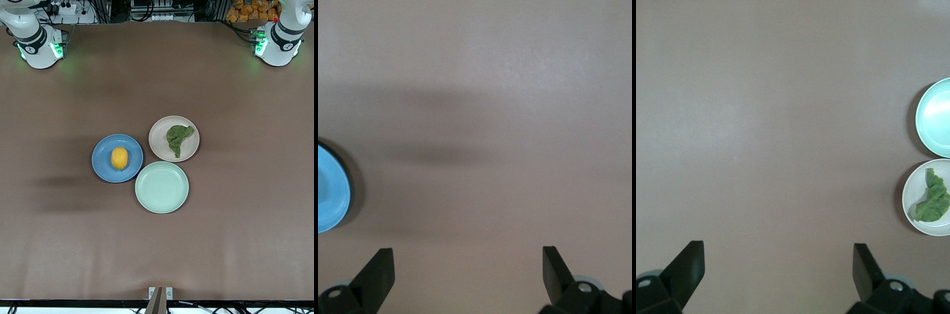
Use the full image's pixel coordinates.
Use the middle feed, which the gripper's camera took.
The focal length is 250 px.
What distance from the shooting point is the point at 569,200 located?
0.483 metres

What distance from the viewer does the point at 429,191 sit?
19.57 inches

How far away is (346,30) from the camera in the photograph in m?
0.425

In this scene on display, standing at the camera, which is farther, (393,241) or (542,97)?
(393,241)

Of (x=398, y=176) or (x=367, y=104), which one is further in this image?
(x=398, y=176)

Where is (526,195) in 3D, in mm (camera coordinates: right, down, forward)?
(100, 75, 486)

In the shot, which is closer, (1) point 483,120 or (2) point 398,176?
(1) point 483,120

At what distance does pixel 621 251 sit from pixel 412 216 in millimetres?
436

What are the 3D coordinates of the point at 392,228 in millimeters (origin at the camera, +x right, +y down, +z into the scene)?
(-170, 147, 526)

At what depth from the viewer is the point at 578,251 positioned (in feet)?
1.684

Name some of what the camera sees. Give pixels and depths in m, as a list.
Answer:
- blue plate (329,195): 0.503 m

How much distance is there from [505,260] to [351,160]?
0.369m

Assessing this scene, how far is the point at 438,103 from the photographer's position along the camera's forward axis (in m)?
0.448

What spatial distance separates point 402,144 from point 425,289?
1.095 feet

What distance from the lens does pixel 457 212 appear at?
506mm

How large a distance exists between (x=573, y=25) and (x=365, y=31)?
0.340 metres

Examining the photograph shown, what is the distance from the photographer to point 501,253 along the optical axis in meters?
0.527

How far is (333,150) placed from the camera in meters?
0.486
